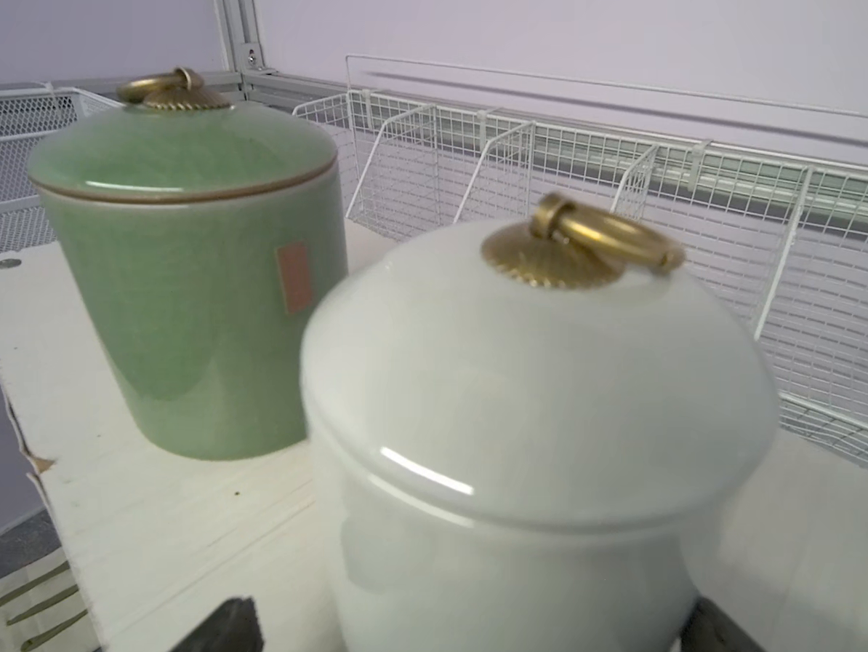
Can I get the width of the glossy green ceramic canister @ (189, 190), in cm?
7.5 cm

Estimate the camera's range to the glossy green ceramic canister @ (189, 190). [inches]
4.5 in

